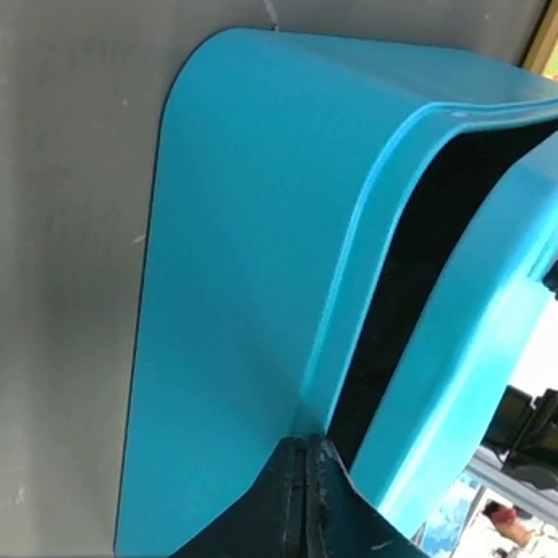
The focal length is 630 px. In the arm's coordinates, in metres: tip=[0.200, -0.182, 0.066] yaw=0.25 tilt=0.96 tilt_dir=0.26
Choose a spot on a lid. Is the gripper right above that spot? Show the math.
Lid: at (487, 290)
Where the gripper would land: (218, 402)
Error right in the picture ≈ 0.027 m
Error up in the picture ≈ 0.043 m
Picture right, in the arm's axes = (cos(yaw), sin(yaw)) = (cos(0.25), sin(0.25)) = (0.969, 0.247)
Picture up, in the arm's axes = (-sin(yaw), cos(yaw)) = (-0.247, 0.969)
Move = error right · picture right + error up · picture up = 0.027 · (0.969, 0.247) + 0.043 · (-0.247, 0.969) = (0.016, 0.048) m
Target = tip + move = (0.200, -0.182) + (0.016, 0.048) = (0.216, -0.134) m
Length of the move = √(0.016² + 0.048²) = 0.051 m
Lined up (within 0.02 m)? 0.051 ≥ 0.02, so no
